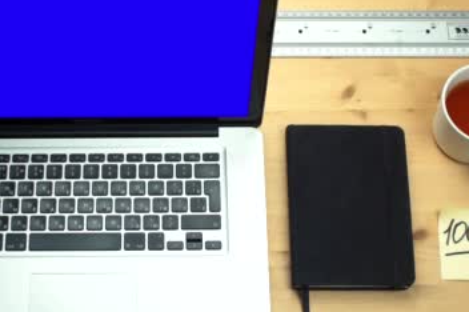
Wider than 17 centimetres? I mean the black notebook. Return JSON. Answer: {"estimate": false}
